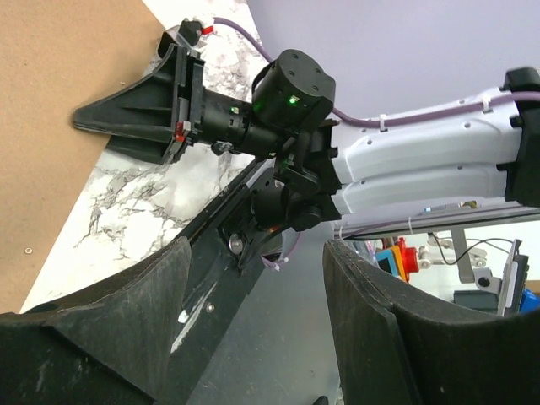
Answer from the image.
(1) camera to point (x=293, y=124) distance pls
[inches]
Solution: 13.4 in
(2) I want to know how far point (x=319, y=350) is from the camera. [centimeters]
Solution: 66.6 cm
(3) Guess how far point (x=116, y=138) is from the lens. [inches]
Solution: 12.4 in
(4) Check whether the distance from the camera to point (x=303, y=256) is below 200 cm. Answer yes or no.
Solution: Yes
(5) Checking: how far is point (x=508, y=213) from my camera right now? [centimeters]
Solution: 65.3 cm
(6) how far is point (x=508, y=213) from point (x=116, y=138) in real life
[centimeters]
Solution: 71.2 cm
